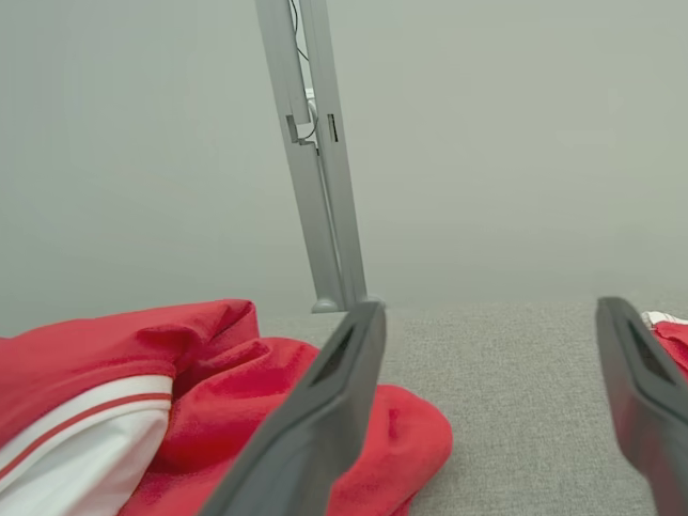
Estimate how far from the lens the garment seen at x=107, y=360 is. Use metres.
0.283 m or so.
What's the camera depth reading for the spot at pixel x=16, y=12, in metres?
It's roughly 0.727 m from the lens.
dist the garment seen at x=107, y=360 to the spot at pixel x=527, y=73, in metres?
Around 0.559 m, point to point.
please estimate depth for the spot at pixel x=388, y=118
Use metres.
The depth is 0.686 m.
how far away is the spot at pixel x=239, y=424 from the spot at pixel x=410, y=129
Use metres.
Best guess: 0.503 m.
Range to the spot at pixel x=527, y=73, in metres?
The depth is 0.629 m.
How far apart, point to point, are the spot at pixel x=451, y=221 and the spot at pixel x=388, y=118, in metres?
I'd say 0.162 m.
